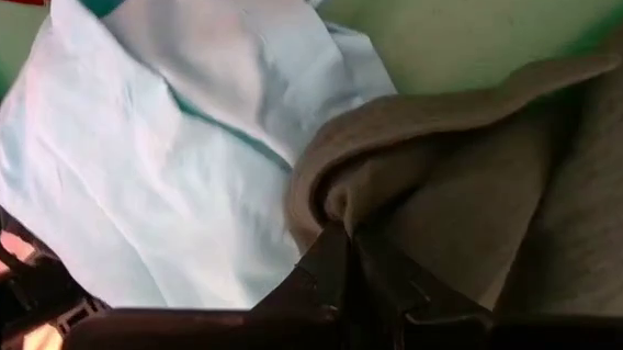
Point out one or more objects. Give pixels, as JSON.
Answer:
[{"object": "olive garment", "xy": [331, 211]}]

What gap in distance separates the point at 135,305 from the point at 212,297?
0.054 m

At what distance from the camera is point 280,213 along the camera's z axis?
0.157 m

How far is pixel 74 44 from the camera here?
0.154 m

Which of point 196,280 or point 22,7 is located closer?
point 196,280

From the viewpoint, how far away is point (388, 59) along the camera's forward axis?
208mm

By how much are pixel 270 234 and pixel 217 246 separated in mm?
28

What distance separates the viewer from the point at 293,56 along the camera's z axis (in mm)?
142

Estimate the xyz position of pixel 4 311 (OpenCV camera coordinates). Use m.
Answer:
(-0.226, 0.100, 0.253)

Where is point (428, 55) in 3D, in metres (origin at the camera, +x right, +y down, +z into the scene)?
(0.066, -0.067, 0.200)

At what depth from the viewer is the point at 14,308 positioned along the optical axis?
256mm

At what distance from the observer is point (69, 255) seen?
20.3 centimetres

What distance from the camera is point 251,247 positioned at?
162 millimetres

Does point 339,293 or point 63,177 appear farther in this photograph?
point 63,177

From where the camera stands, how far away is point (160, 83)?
142 millimetres

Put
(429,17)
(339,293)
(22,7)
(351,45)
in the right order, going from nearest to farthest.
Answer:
(339,293)
(351,45)
(429,17)
(22,7)

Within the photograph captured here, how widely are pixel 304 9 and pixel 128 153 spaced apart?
0.336ft

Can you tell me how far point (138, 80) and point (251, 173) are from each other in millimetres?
61
